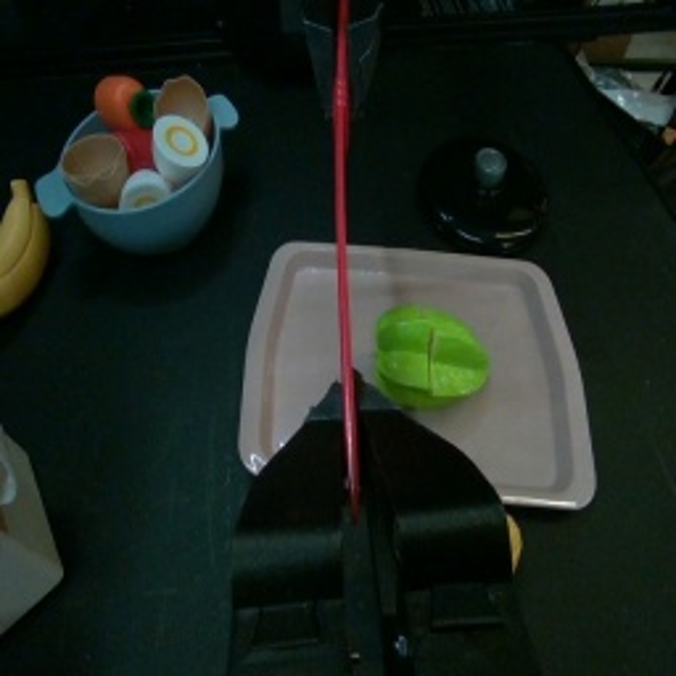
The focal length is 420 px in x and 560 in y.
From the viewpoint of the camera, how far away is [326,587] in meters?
0.071

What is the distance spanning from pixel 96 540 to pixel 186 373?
9.0 cm

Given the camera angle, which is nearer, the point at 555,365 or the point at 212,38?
the point at 555,365

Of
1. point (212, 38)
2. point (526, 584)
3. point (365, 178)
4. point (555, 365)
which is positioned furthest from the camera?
point (212, 38)

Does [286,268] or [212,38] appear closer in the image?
[286,268]

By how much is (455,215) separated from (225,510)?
24.4cm

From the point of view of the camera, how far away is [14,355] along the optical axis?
28.6 centimetres

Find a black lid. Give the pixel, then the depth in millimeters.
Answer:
[495,191], 350 millimeters

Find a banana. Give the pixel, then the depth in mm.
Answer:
(22, 244), 292 mm

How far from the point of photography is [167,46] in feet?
1.478

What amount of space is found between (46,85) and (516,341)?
19.55 inches

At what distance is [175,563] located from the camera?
0.229 metres

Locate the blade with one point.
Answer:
[339,212]

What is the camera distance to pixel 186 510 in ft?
0.792

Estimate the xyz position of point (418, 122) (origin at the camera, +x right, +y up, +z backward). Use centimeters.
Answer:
(7.9, 16.4, -41.2)

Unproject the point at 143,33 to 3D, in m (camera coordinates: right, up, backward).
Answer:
(-0.217, 0.257, -0.456)

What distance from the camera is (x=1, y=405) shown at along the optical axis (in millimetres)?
269

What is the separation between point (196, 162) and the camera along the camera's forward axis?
294 millimetres

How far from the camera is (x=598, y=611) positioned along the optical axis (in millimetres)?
223

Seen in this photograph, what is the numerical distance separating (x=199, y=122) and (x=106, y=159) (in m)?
0.069
